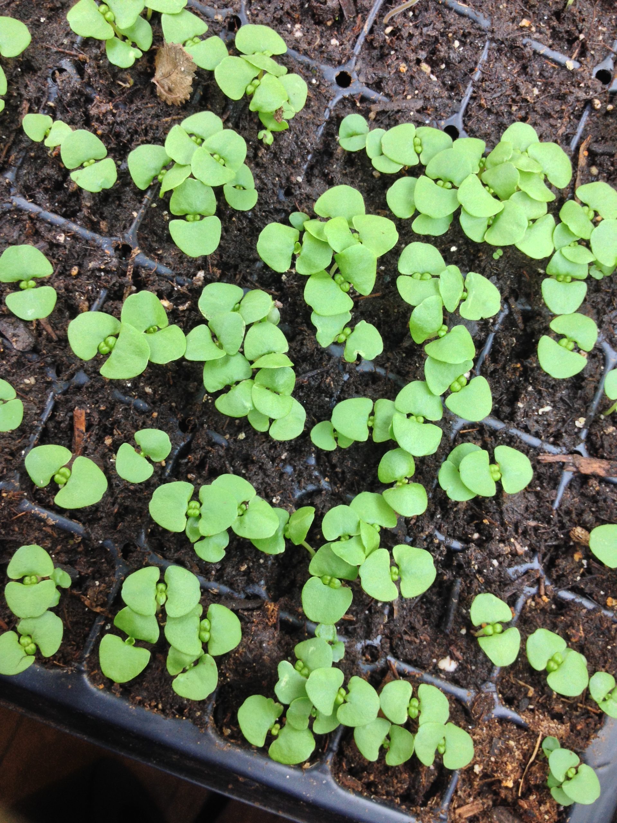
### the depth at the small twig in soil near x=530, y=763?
approx. 17.4 centimeters

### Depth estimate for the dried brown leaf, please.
approx. 17.2 centimeters

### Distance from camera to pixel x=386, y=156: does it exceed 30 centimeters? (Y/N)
N

